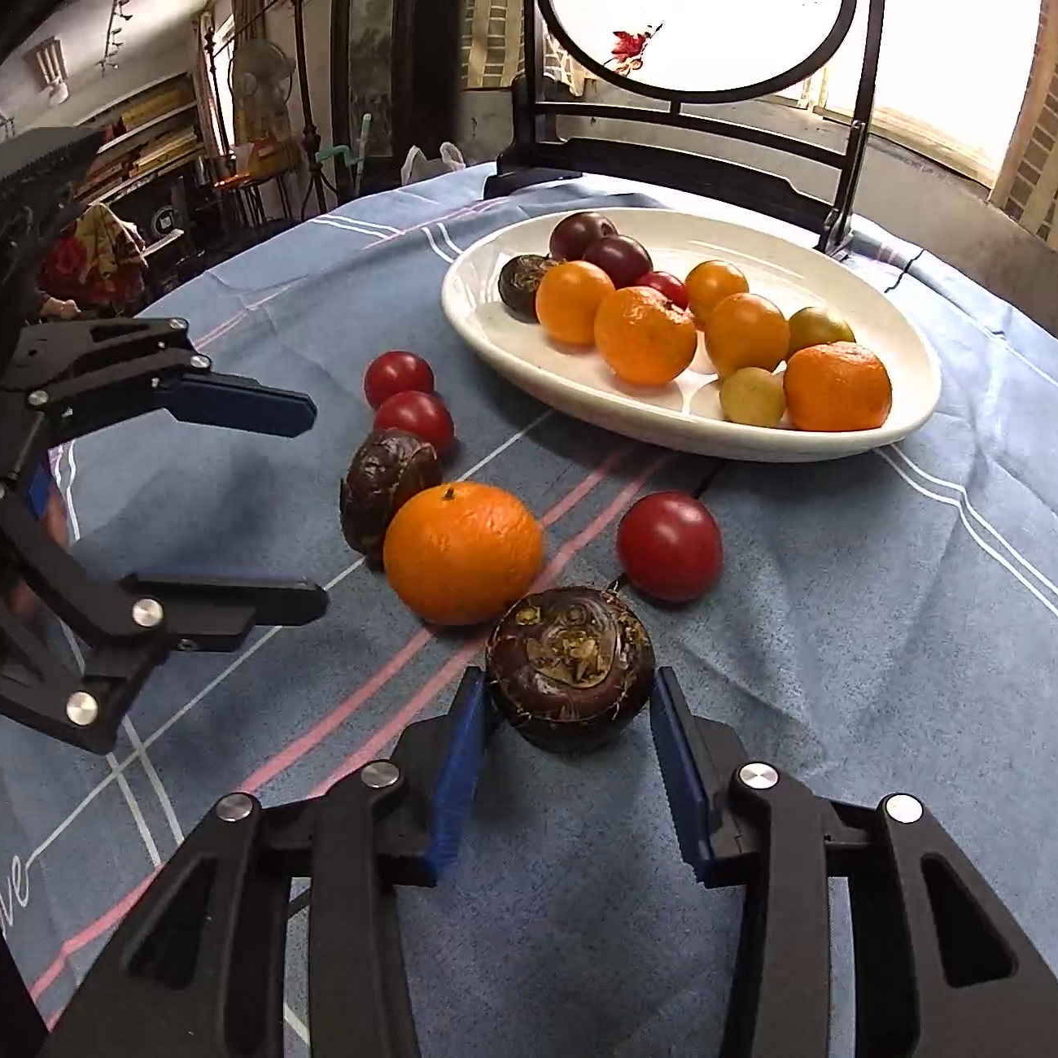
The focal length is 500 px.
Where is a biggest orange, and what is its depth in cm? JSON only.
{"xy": [461, 548], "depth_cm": 12.4}
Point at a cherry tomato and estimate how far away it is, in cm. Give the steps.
Position in the image: (670, 538)
Endpoints: (669, 491), (669, 601)
Size in pixels = 601 - 491 = 110 px
True size: about 3.2 cm
Depth = focal length * true size / size in pixels = 500 * 3.2 / 110 = 14.5 cm
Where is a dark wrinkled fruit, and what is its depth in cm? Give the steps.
Position in the image: (570, 659)
Endpoints: (508, 610), (629, 721)
Size in pixels = sqrt((629 - 508)^2 + (721 - 610)^2) = 164 px
True size: about 4.0 cm
Depth = focal length * true size / size in pixels = 500 * 4.0 / 164 = 12.2 cm
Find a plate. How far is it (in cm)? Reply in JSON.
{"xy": [679, 417], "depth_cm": 14.6}
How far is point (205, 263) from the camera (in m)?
2.287
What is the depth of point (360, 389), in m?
0.214
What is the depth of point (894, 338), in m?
0.219
